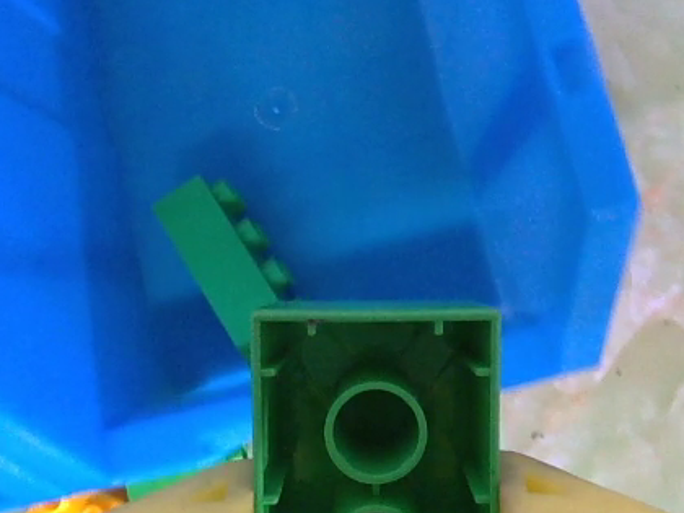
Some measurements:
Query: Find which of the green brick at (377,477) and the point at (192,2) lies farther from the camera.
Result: I'd go with the point at (192,2).
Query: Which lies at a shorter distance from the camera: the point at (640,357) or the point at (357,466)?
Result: That would be the point at (357,466).
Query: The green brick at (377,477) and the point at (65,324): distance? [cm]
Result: roughly 12.9 cm
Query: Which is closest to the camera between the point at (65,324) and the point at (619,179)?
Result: It looks like the point at (619,179) is nearer.
